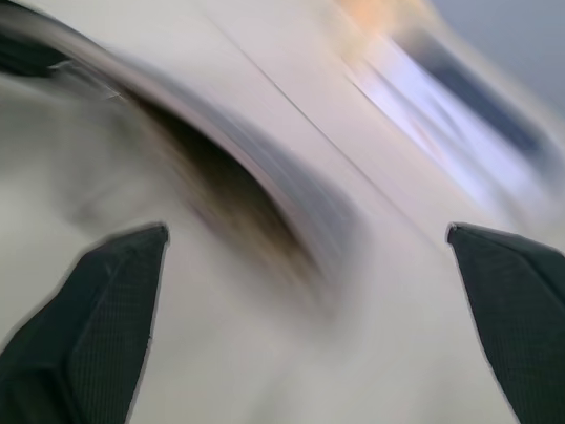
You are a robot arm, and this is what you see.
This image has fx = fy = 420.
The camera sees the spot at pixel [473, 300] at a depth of 9.3 cm.
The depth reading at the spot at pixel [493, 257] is 8.4 cm.
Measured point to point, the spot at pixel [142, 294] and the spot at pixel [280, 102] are 28.3 cm apart.
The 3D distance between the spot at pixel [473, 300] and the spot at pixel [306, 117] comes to 27.0 cm.
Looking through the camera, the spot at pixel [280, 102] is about 34.2 cm away.
